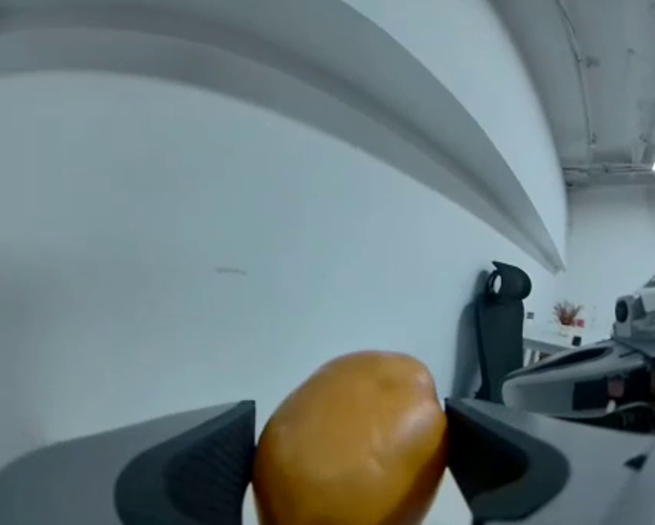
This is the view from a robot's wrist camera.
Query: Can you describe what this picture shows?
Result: A gripper with dark-padded jaws holds a smooth, rounded orange-brown object in a white room, with a dark chair-like object, a plant and some equipment in the background.
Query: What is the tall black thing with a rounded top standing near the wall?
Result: Probably a black office chair
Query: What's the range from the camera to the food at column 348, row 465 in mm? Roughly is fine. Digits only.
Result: 47
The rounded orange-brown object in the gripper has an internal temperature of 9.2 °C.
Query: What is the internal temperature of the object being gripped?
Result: The gripped object's internal temperature is 9.2 °C.
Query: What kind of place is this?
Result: It is an indoor room with white walls and exposed pipes or conduits along the ceiling.
